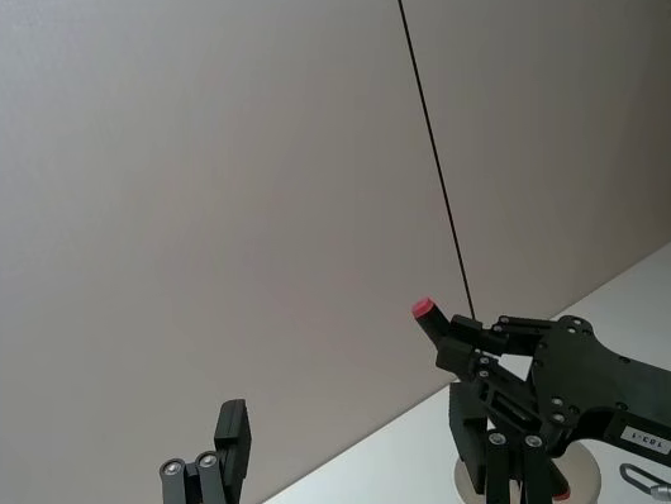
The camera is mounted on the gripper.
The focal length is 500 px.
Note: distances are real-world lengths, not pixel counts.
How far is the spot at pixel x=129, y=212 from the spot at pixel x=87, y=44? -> 13.4 cm
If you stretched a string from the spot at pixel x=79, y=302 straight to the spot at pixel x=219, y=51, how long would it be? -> 24.3 cm
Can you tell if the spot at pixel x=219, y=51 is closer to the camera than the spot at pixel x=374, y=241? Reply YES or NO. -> YES
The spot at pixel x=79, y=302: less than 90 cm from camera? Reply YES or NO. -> YES
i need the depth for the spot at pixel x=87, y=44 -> 38.0 cm
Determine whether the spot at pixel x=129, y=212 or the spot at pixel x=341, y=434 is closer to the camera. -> the spot at pixel x=129, y=212
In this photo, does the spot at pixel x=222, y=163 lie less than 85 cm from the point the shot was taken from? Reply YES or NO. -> YES
